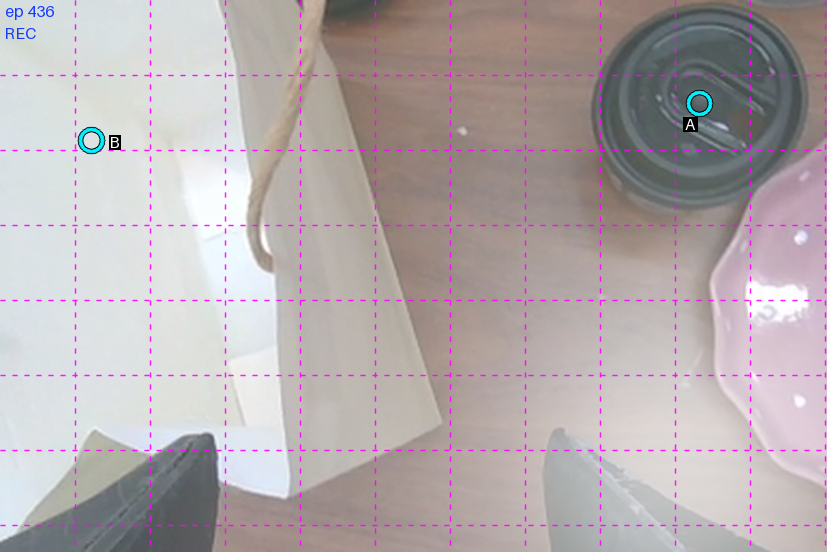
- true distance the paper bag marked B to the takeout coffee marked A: 27.2 cm
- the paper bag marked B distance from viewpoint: 38.8 cm
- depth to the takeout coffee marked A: 35.7 cm
